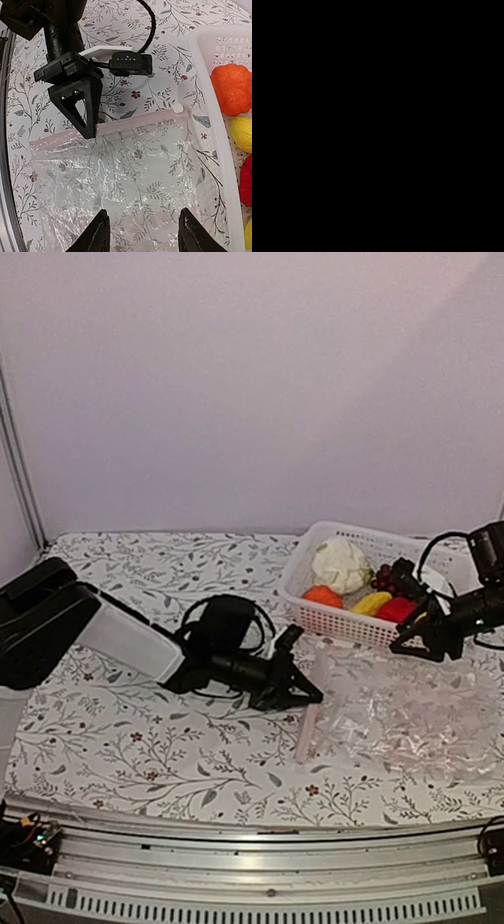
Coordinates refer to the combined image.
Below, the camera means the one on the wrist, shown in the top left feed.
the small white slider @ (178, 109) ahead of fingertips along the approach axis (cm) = 20.6
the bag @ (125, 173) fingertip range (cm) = 15.9
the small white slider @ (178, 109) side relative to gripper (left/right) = right
